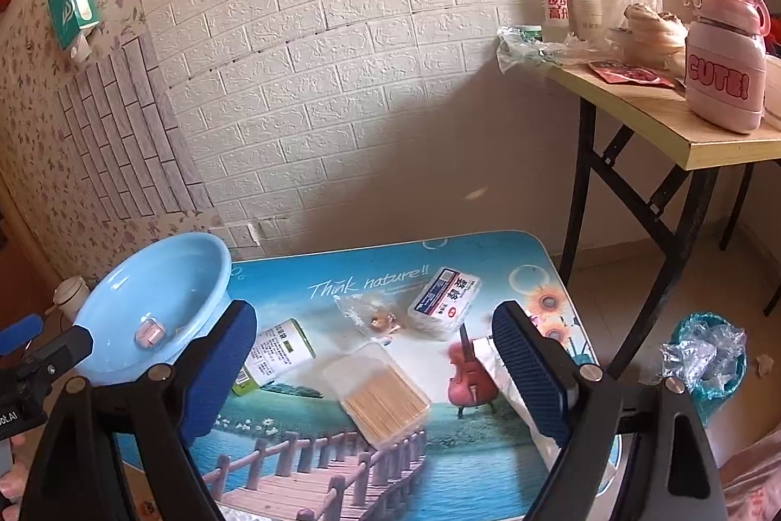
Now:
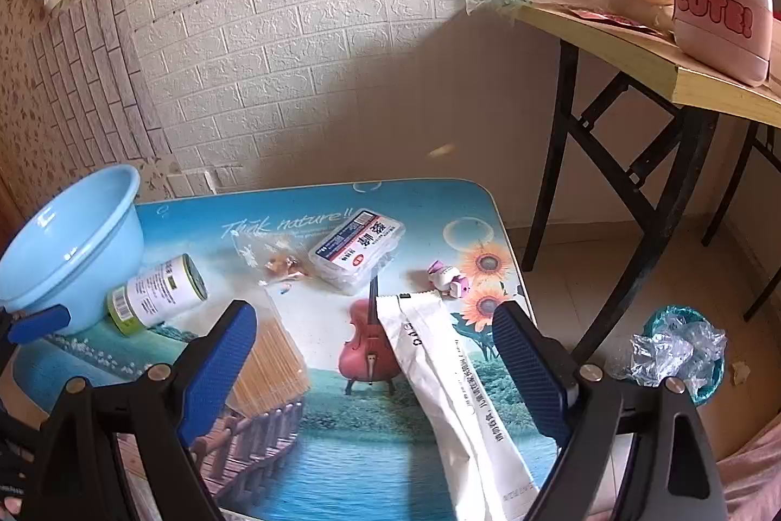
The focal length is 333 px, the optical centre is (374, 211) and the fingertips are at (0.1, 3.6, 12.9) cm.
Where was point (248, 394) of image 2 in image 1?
[379, 432]
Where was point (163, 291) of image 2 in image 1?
[280, 354]
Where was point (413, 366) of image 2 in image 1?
[511, 389]
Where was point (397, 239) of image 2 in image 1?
[477, 291]
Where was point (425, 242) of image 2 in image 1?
[495, 289]
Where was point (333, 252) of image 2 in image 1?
[430, 308]
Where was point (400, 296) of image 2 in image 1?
[488, 337]
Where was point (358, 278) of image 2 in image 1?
[453, 327]
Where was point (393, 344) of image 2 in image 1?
[492, 374]
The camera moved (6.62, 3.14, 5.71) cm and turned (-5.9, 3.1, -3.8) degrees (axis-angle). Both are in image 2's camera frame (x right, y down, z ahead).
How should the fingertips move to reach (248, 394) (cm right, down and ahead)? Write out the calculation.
In image 1: (379, 432)
Lens distortion: too large to triangulate
Depth by eye ~ 19.2 cm
Right of the camera ~ -8.7 cm
Down from the camera ~ 12.6 cm
From the fingertips = (right, down, depth) - fingertips = (-8.7, 12.6, 19.2) - (0.1, 3.6, 12.9) = (-8.8, 9.0, 6.3) cm
Would closing now pinch that exact spot? no
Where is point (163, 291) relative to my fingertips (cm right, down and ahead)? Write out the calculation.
In image 1: (280, 354)
Lens distortion: too large to triangulate
Depth by eye ~ 23.4 cm
Right of the camera ~ -17.8 cm
Down from the camera ~ 6.8 cm
From the fingertips = (right, down, depth) - fingertips = (-17.8, 6.8, 23.4) - (0.1, 3.6, 12.9) = (-17.9, 3.2, 10.5) cm
Would closing now pinch that exact spot? no
